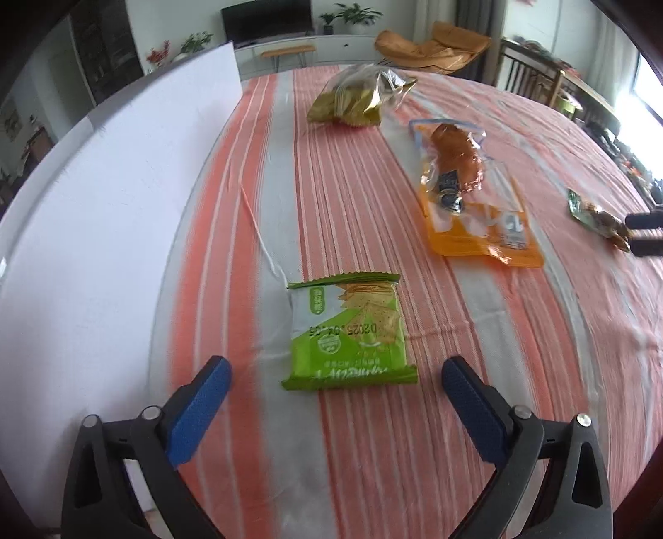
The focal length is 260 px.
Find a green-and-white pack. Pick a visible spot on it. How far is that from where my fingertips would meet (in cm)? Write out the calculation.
Where the fingertips would meet: pixel (335, 353), depth ≈ 13.1 cm
Green-and-white pack: pixel (348, 339), depth ≈ 11.0 cm
Ahead = object depth − fingertip depth = 11.0 − 13.1 = -2.1 cm
Right of the fingertips ≈ 0.6 cm
Down from the fingertips ≈ -1.1 cm
Distance = √(ahead² + right² + down²) = √((-2.1)² + 0.6² + (-1.1)²) = 2.4 cm
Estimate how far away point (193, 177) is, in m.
0.181
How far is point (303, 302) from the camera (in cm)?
12.3
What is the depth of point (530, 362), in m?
0.108
